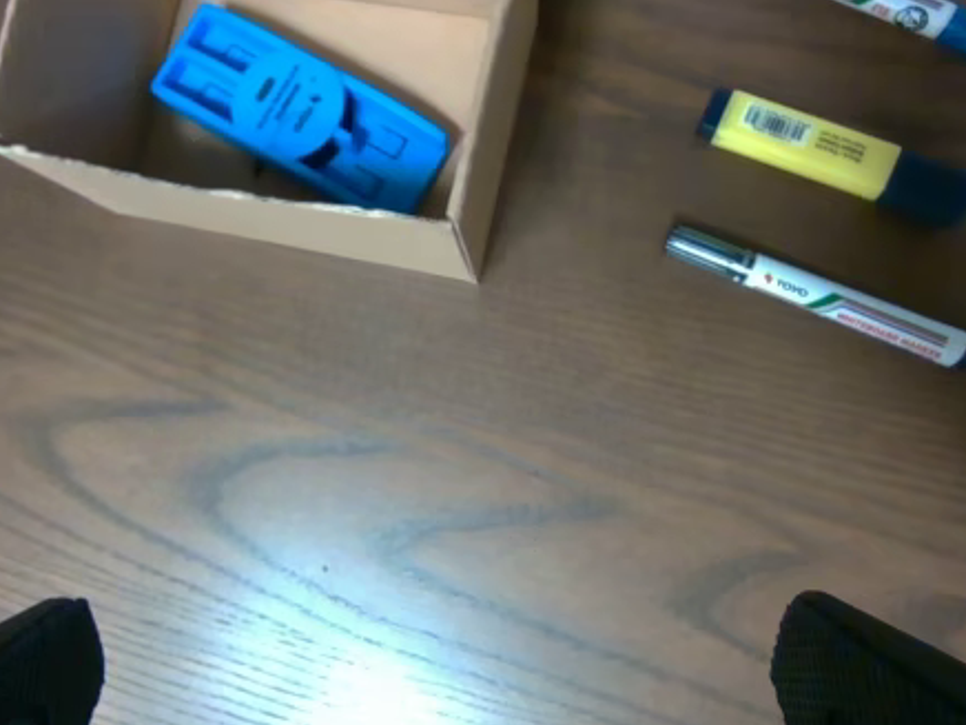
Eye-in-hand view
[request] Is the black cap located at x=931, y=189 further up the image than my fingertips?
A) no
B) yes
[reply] B
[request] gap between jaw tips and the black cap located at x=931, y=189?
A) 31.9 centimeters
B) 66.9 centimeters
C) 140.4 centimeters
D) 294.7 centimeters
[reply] A
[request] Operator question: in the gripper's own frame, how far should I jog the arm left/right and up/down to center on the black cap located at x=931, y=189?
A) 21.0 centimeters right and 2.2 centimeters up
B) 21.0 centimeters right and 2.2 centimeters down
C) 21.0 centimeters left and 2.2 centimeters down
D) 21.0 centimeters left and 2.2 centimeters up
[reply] A
